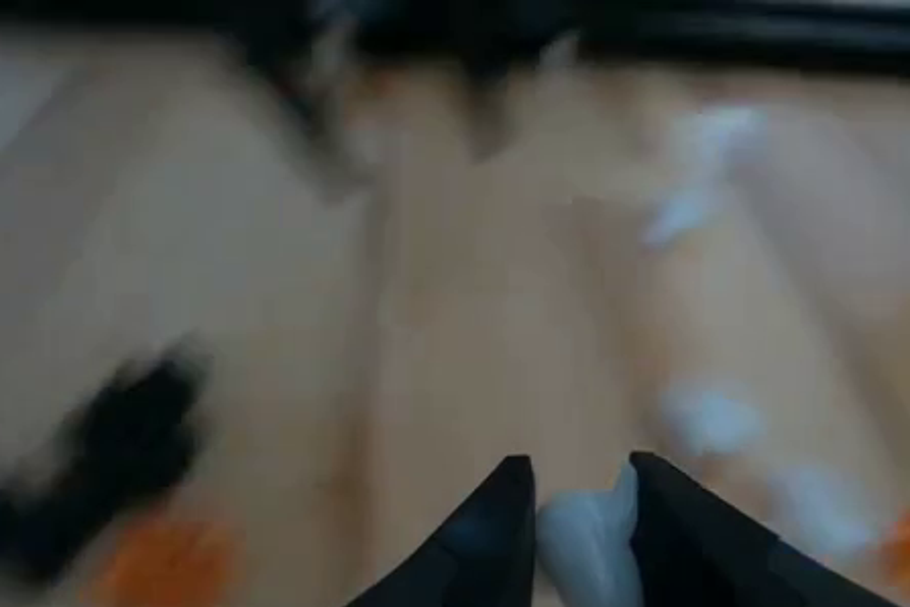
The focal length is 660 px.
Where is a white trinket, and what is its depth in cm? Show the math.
Position in the image: (591, 561)
Edges: (559, 593), (643, 590)
Span in the image = sqrt((643 - 559)**2 + (593 - 590)**2) = 84 px
Real span ~ 1.2 cm
Depth = focal length * real span / span in the image = 660 * 1.2 / 84 = 9.4 cm
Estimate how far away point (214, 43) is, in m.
0.309
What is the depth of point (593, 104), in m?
0.305
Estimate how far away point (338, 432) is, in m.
0.163
